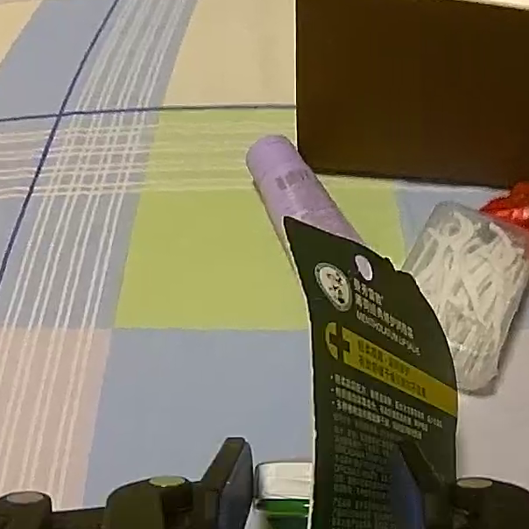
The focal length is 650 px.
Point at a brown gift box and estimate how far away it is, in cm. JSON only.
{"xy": [494, 28], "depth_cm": 28.4}
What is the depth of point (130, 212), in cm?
36.0
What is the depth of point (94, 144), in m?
0.394
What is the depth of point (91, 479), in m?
0.263
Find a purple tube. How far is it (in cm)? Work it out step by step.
Position in the image: (290, 190)
Endpoints: (271, 220), (321, 184)
Apparent size = √((321 - 271)² + (220 - 184)²) = 62 px
True size ≈ 3.3 cm
Distance = focal length · true size / apparent size = 650 · 3.3 / 62 = 34.6 cm
